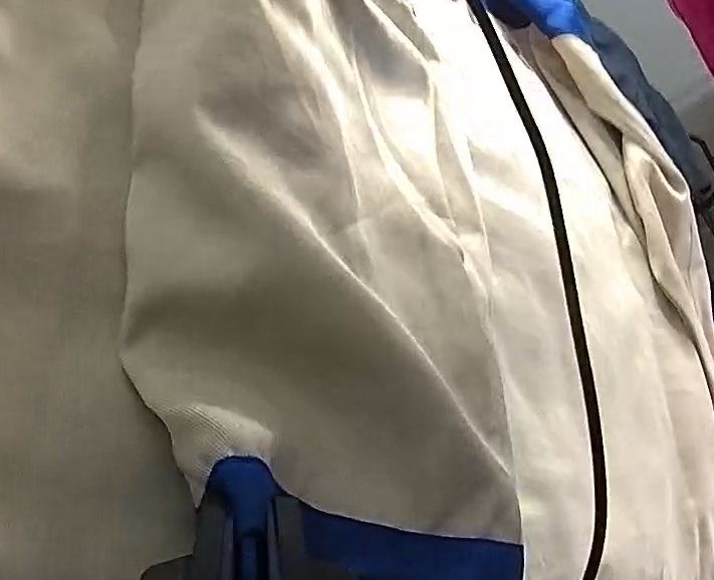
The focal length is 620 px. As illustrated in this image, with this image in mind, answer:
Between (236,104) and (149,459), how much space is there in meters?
0.10

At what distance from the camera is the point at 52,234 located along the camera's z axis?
0.484ft

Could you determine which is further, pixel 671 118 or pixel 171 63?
pixel 671 118

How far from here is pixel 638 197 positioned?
20.85 inches

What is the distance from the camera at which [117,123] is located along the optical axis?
0.578ft

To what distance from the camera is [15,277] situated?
0.448ft

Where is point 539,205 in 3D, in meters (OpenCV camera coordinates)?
(0.126, -0.059, 0.413)

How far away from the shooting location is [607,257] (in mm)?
487

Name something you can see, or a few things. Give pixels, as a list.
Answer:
- black cable (553, 206)

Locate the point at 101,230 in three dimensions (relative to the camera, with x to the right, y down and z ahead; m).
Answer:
(-0.068, -0.017, 0.157)

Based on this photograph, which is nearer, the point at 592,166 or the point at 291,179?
the point at 291,179

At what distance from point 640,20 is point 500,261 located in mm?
2231

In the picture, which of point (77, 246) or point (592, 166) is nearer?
point (77, 246)

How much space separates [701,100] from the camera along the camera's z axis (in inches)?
91.68

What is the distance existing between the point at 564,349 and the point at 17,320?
29.4 centimetres

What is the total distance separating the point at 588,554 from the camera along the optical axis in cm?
27.7

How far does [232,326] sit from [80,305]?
39 mm

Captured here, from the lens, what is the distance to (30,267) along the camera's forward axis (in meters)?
0.14
